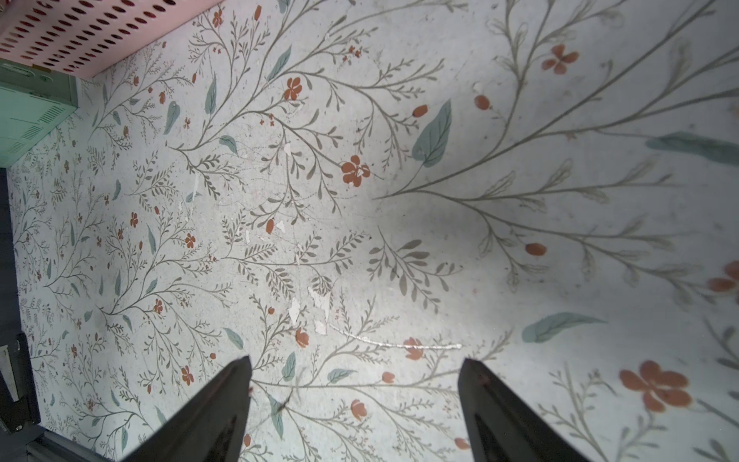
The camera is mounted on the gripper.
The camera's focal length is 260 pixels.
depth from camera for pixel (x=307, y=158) Roughly 7.5 in.
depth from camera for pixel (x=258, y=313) Roughly 8.4 in.
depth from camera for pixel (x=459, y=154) Roughly 5.6 in.
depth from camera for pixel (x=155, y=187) Roughly 11.2 in.
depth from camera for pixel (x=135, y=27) Roughly 10.5 in.
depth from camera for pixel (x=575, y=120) Roughly 4.7 in.
